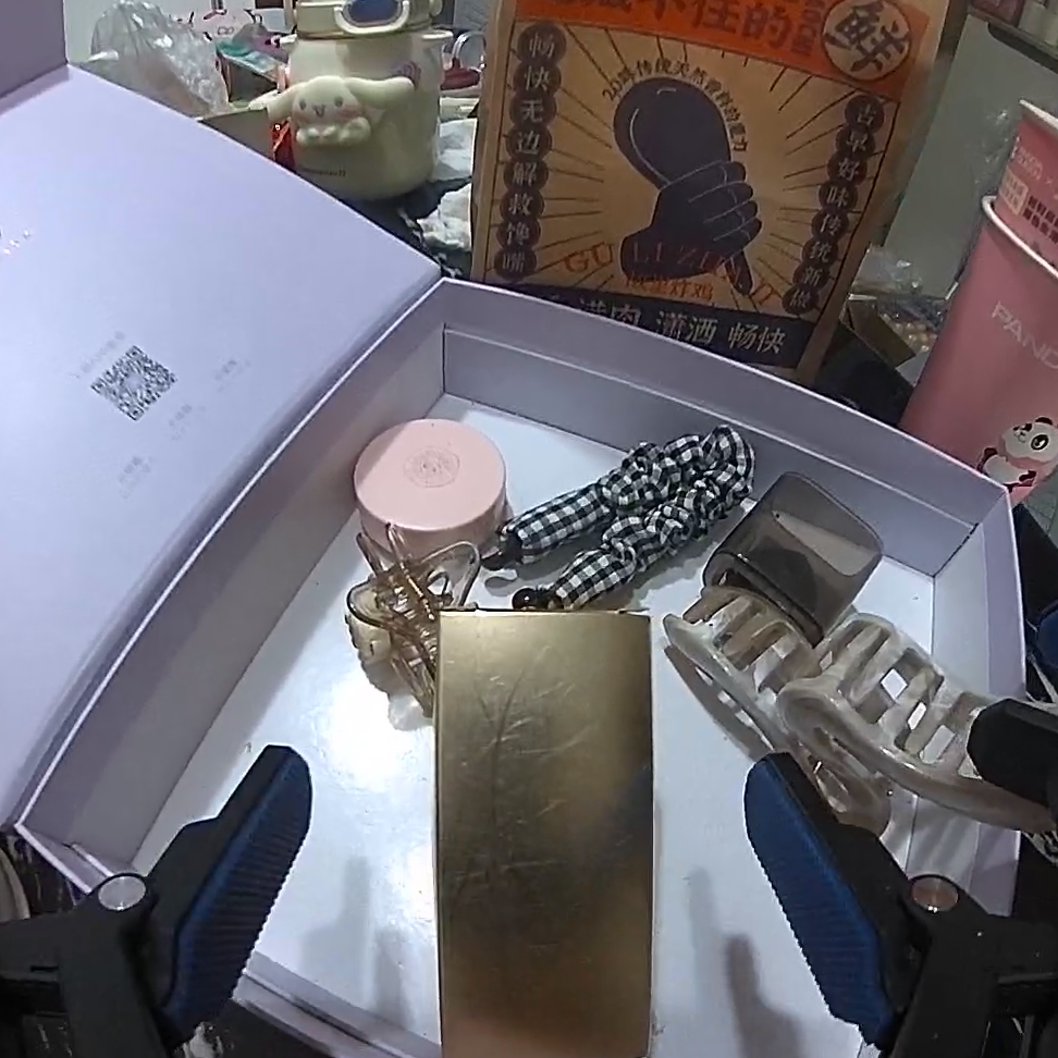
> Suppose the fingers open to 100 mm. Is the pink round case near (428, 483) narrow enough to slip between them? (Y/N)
Y
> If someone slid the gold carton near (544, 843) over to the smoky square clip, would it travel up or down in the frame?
up
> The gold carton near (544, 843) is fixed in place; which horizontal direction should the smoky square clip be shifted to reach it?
left
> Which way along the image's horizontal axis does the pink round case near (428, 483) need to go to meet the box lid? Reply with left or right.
left
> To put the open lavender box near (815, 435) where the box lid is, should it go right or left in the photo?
left
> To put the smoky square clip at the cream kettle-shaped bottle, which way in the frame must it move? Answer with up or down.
up
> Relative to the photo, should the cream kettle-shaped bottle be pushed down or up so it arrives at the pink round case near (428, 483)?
down
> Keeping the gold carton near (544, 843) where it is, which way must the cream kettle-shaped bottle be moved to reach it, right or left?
right
